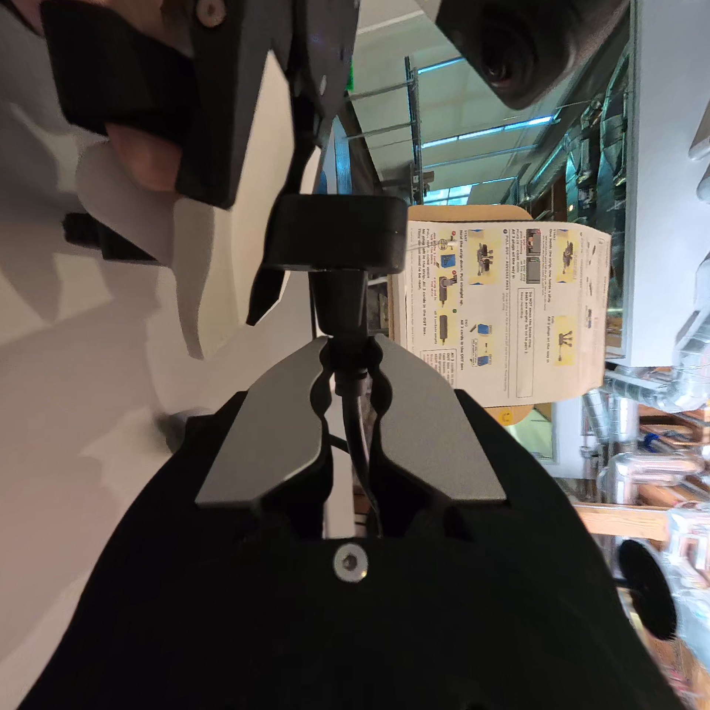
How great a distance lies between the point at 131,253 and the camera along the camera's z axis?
11.2 centimetres

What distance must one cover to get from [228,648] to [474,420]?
70mm

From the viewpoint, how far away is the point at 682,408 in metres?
2.165

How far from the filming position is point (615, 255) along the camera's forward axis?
2.921 meters

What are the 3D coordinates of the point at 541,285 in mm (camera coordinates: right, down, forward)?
(291, -108, 463)

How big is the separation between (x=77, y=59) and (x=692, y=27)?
12.457 feet

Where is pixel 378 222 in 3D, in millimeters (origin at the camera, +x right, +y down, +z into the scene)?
(8, -44, 98)

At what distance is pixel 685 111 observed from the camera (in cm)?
211.3

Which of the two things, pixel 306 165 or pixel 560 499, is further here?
pixel 306 165

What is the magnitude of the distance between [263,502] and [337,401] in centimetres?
52.3

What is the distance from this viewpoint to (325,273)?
0.362 feet

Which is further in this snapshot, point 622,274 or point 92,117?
point 622,274

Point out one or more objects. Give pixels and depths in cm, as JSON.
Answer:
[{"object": "printed instruction sheet", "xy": [499, 307], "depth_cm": 45.8}, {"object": "strip", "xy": [334, 234], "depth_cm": 10.0}, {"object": "black plug", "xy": [338, 303], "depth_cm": 11.4}]

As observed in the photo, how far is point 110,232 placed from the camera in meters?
0.111

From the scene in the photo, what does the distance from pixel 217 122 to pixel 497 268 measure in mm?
463

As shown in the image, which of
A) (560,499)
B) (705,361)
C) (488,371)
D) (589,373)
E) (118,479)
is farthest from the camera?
(705,361)

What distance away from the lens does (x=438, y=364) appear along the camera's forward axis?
0.456 meters

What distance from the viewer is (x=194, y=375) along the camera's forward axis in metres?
0.233
